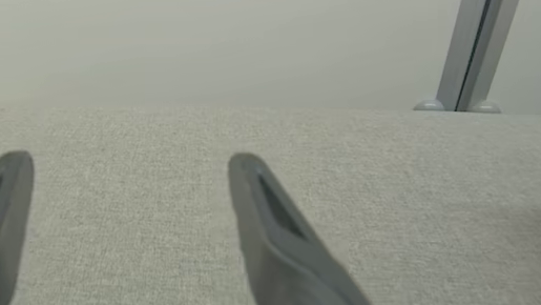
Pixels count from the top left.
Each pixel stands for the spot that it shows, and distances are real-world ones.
<question>If I drew a straight line from the point at (368, 209) to the point at (448, 229), how long would it be? Don't use digits.</question>
<answer>Four centimetres</answer>
<question>Say the depth of the point at (448, 229). Don't use digits.</question>
<answer>Thirty centimetres</answer>
<question>how about the point at (427, 296), is it farther than 52 centimetres from the camera
(Y/N)</question>
<answer>N</answer>
<question>Could you check which is nearer to the camera, the point at (368, 209) or the point at (243, 116)?</question>
<answer>The point at (368, 209)</answer>
<question>Tell me the distance from the viewpoint to the point at (372, 266). Don't use digits.</question>
<answer>Twenty-seven centimetres</answer>
<question>Estimate how far from the lens the point at (487, 48) is. Don't use digits.</question>
<answer>Seventy-three centimetres</answer>
<question>What distance is the point at (431, 6) from the camera at? Don't use digits.</question>
<answer>Sixty-nine centimetres</answer>
